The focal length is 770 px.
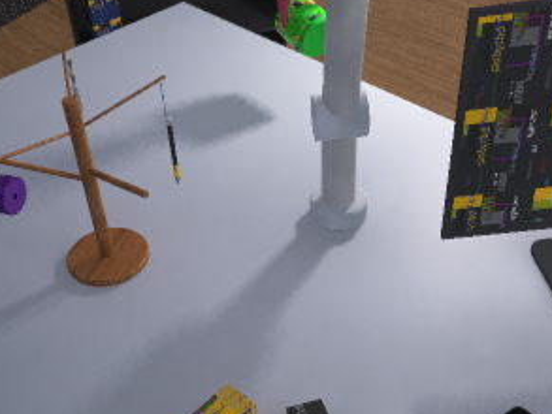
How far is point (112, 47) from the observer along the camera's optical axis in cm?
187.6

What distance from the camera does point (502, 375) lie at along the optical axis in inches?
41.19

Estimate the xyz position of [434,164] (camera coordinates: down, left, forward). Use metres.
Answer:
(-0.074, -0.276, 1.423)

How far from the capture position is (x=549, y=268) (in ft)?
3.90

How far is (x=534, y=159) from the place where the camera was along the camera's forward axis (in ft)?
3.38

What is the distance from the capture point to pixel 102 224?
119.8cm

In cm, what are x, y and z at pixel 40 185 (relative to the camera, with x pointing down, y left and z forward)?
(-4.2, 45.4, 143.4)

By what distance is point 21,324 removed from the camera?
1143 mm

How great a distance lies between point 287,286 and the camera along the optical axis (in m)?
1.19

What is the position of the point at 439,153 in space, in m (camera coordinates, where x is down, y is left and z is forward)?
(-0.095, -0.291, 1.449)

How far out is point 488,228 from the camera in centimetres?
109.6

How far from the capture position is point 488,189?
1053mm
